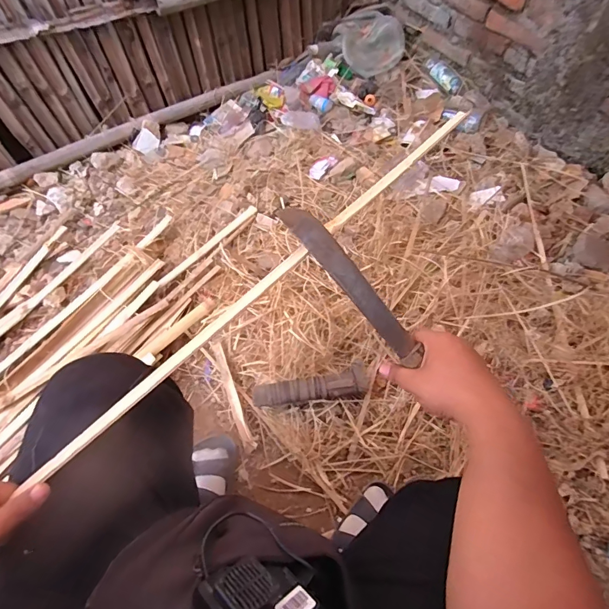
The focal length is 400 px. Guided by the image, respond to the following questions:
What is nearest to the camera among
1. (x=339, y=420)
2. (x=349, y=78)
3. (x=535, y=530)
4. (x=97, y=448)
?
(x=535, y=530)

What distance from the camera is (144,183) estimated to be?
45.77 inches

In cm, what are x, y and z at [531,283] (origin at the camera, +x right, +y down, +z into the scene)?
(51.0, -4.8, 90.0)

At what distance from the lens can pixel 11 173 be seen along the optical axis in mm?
1098

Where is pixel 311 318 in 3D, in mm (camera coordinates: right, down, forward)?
(16, 30, 864)

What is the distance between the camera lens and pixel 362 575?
387 mm

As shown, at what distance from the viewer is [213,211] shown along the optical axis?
3.587 ft

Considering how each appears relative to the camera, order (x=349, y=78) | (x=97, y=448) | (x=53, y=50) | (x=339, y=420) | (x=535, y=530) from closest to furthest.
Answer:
(x=535, y=530)
(x=97, y=448)
(x=339, y=420)
(x=53, y=50)
(x=349, y=78)

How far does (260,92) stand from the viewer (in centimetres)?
132.9

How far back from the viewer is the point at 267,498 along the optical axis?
30.20 inches

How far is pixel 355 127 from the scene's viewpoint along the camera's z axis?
1249 millimetres

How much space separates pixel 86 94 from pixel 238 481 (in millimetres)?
1100

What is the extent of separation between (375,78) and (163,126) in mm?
710

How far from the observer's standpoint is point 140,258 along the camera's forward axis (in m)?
0.98

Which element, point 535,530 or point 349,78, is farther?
point 349,78

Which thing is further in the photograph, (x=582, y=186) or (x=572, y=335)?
(x=582, y=186)

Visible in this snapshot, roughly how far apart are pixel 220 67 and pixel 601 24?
1.03 m

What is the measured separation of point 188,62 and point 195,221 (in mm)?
539

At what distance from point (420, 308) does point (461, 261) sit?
16.5 centimetres

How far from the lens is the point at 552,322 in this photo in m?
0.86

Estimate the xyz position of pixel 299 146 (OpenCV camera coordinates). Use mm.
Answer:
(-15, -470, 1193)

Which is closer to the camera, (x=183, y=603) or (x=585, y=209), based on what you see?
(x=183, y=603)

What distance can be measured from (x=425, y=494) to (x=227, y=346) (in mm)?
557
